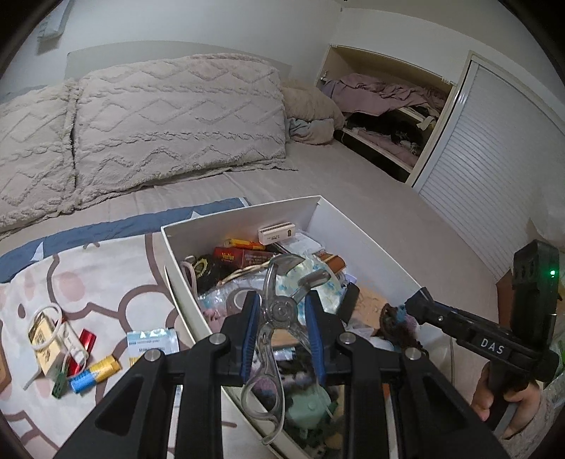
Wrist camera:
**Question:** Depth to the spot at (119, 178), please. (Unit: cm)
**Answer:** 39.0

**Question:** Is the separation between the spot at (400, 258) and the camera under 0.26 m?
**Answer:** nope

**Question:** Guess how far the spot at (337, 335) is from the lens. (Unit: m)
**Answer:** 0.081

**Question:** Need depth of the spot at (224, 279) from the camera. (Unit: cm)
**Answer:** 24.5

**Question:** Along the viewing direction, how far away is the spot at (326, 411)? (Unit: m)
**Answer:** 0.155

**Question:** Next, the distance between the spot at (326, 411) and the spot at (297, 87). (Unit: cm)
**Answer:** 118.8

